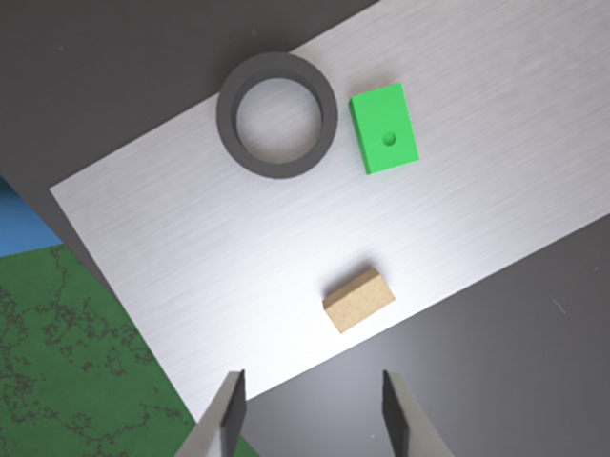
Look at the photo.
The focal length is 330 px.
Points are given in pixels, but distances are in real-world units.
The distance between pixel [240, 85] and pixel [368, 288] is 0.201 m.
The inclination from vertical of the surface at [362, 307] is 90°.
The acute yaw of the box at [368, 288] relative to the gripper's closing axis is 33°.
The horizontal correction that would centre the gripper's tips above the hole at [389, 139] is 0.128 m.
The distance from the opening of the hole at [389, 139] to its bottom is 0.006 m.
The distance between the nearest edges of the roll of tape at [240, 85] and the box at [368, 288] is 0.108 m.
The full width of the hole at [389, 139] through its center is 0.012 m.
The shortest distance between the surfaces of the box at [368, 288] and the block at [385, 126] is 0.086 m.
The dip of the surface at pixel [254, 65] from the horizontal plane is 0°.
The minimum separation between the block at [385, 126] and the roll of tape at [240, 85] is 0.013 m.
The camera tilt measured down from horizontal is 83°.
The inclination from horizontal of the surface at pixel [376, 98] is 0°.
